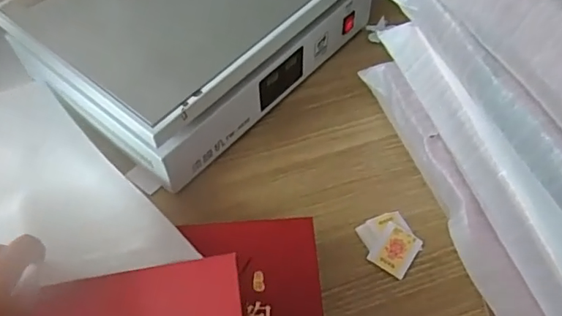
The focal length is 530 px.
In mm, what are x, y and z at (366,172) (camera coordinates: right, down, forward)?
(112, 19, 691)

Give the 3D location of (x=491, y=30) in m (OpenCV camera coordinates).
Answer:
(0.202, -0.123, 0.506)

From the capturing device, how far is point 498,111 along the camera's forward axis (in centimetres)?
51.0

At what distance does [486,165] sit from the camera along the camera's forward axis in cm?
53.8

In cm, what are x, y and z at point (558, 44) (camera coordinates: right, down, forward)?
(23.5, -9.6, 44.5)

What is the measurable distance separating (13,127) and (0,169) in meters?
0.07

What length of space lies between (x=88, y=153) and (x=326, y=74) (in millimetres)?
359

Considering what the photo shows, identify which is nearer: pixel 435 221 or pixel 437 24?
pixel 437 24

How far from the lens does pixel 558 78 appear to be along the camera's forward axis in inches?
17.63

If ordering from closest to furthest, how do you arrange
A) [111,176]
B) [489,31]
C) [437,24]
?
[489,31], [437,24], [111,176]

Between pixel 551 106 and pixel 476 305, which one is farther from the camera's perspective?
pixel 476 305

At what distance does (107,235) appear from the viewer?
0.52 m

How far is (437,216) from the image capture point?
25.48 inches

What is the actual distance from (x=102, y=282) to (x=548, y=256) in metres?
0.39

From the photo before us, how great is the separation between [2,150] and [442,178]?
53.3cm

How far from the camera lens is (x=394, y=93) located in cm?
69.1

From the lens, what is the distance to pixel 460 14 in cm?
53.9

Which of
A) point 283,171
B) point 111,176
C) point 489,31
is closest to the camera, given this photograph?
point 489,31

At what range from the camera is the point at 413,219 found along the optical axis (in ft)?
2.13

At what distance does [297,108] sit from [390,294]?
297 millimetres

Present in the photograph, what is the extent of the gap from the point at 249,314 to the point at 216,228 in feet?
0.33

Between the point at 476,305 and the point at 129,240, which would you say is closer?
the point at 129,240

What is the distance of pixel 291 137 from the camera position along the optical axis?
0.73 meters
